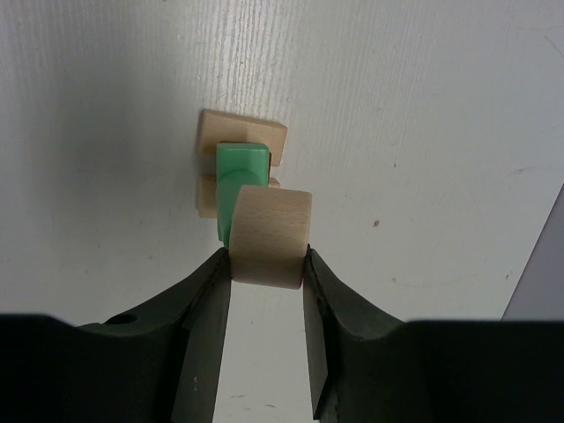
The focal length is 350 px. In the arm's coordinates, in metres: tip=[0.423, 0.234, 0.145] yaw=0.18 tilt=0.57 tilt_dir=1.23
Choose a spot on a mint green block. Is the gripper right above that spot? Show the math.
Mint green block: pixel (243, 162)
Spot straight below the gripper: (267, 255)
Error right in the image ~ 0.004 m
Error up in the image ~ 0.024 m
Image right, in the arm's axes = (cos(yaw), sin(yaw)) = (cos(0.18), sin(0.18)) = (0.984, 0.179)
Image up, in the arm's axes = (-sin(yaw), cos(yaw)) = (-0.179, 0.984)
Move = error right * image right + error up * image up = 0.004 * (0.984, 0.179) + 0.024 * (-0.179, 0.984) = (0.000, 0.024) m
New position = tip + move = (0.423, 0.234) + (0.000, 0.024) = (0.423, 0.258) m
Distance to move = sqrt(0.000**2 + 0.024**2) = 0.024 m
Lined up (within 0.02 m)? 0.024 >= 0.02, so no
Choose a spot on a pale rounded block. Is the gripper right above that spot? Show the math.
Pale rounded block: pixel (269, 237)
Spot straight below the gripper: (267, 255)
Error right in the image ~ -0.003 m
Error up in the image ~ 0.014 m
Image right, in the arm's axes = (cos(yaw), sin(yaw)) = (cos(0.18), sin(0.18)) = (0.984, 0.179)
Image up, in the arm's axes = (-sin(yaw), cos(yaw)) = (-0.179, 0.984)
Move = error right * image right + error up * image up = -0.003 * (0.984, 0.179) + 0.014 * (-0.179, 0.984) = (-0.005, 0.013) m
New position = tip + move = (0.423, 0.234) + (-0.005, 0.013) = (0.418, 0.247) m
Distance to move = sqrt((-0.005)**2 + 0.013**2) = 0.014 m
Lined up (within 0.02 m)? 0.014 < 0.02, so yes
